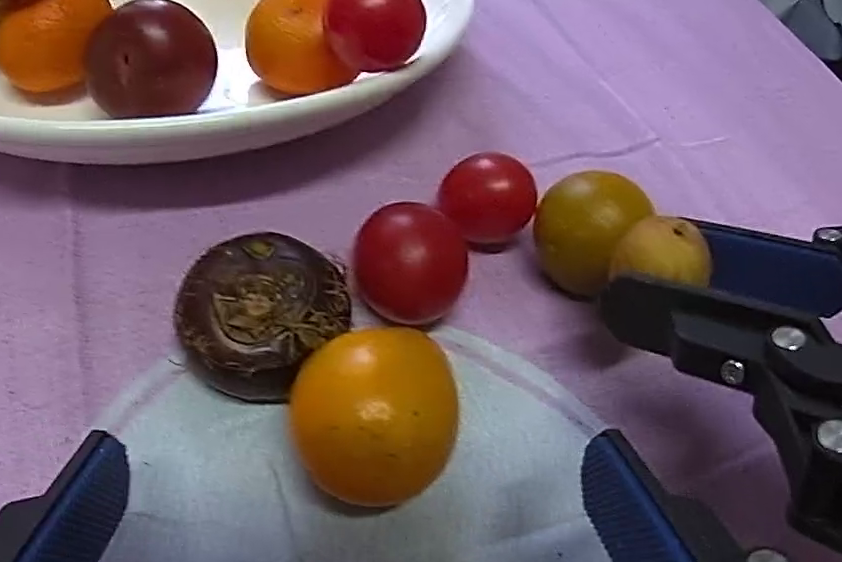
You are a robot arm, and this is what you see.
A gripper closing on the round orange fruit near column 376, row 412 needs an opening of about three centimetres.
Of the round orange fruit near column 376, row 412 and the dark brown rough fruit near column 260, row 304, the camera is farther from the dark brown rough fruit.
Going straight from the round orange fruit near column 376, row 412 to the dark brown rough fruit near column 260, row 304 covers four centimetres.
